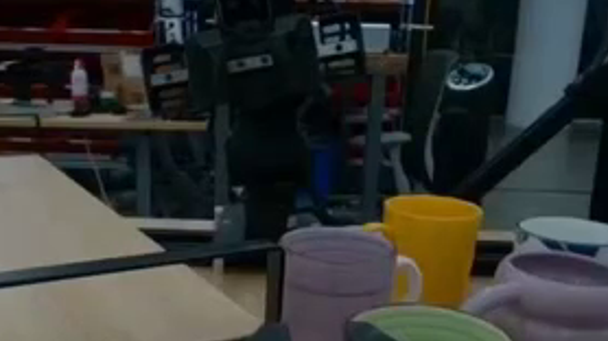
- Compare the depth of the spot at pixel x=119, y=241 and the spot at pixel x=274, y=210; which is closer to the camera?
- The spot at pixel x=119, y=241.
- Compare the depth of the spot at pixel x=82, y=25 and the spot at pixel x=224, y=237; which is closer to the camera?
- The spot at pixel x=224, y=237.
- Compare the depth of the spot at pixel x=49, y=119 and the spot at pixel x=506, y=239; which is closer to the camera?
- The spot at pixel x=506, y=239.
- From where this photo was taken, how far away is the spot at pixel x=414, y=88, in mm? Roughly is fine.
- 3655 millimetres.
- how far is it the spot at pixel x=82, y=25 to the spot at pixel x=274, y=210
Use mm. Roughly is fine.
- 4245 millimetres.
